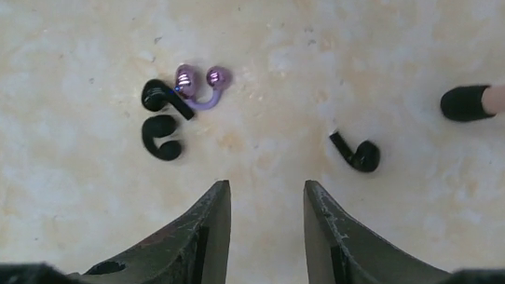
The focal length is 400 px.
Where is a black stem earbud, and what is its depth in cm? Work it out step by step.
Position in the image: (356, 155)
Edges: (335, 147), (380, 161)
Size in the image = √((380 - 335)² + (161 - 147)²) = 47 px
Real size ≈ 2.6 cm
Distance = focal length × real size / size in the image = 400 × 2.6 / 47 = 22.1 cm
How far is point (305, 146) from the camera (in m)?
0.233
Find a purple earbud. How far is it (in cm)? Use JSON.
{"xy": [185, 80], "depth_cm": 22.1}
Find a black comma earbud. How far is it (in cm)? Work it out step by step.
Position in the image: (160, 131)
Edges: (157, 115), (164, 159)
Size in the image = √((164 - 157)² + (159 - 115)²) = 45 px
Real size ≈ 2.5 cm
Distance = focal length × real size / size in the image = 400 × 2.5 / 45 = 22.2 cm
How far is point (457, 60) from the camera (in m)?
0.225
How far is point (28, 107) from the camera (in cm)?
23.8
